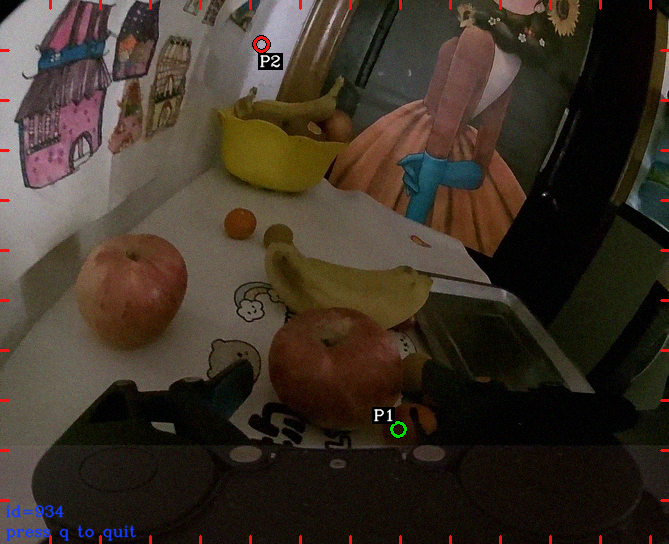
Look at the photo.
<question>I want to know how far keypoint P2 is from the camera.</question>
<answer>16.9 in</answer>
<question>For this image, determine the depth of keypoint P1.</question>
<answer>6.2 in</answer>
